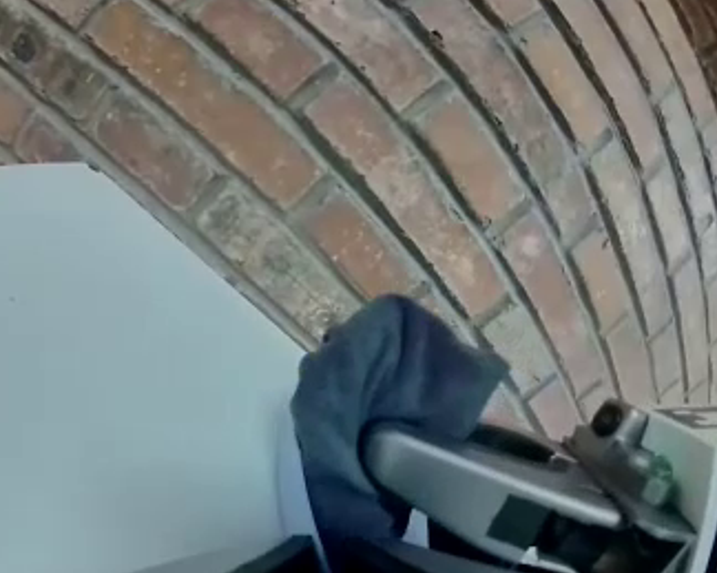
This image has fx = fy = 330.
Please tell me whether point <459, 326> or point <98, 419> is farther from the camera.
Point <459, 326>, it's more distant.
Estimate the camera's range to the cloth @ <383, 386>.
It's about 5.1 inches away.
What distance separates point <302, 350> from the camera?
Estimated at 11.8 inches.
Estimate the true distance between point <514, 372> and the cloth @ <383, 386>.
10.7 inches
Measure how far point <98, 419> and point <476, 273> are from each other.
11.8 inches or so.
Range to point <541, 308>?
Around 12.8 inches.
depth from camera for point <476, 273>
Approximately 12.1 inches.
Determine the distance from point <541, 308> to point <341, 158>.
Roughly 9.3 inches in a straight line.
